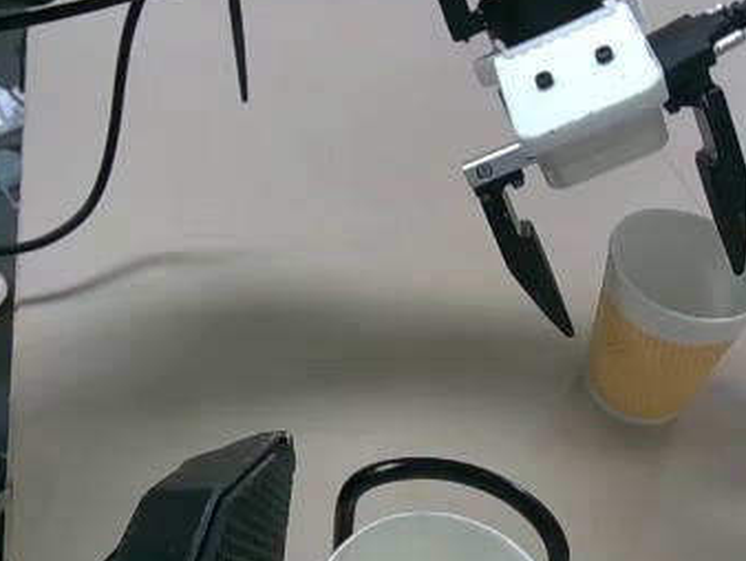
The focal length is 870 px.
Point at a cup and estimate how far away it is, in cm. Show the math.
Pixel: (656, 246)
Edge pixels: (606, 281), (720, 357)
Apparent span = √((720 - 606)² + (357 - 281)²) = 137 px
True span ≈ 6.1 cm
Distance = focal length · true span / apparent span = 870 · 6.1 / 137 = 38.7 cm
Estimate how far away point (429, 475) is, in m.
0.258
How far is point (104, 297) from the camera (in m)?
0.436
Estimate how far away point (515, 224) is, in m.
0.351
